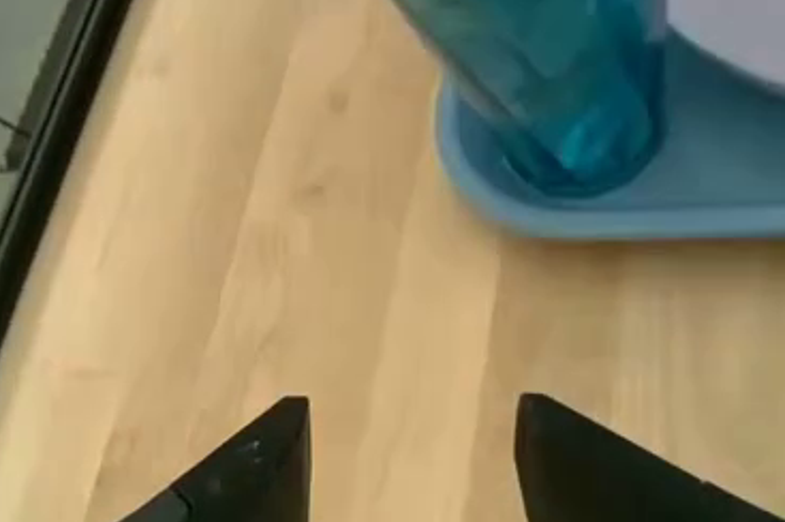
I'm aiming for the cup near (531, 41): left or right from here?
right

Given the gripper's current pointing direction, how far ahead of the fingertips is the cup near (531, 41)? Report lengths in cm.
10.4

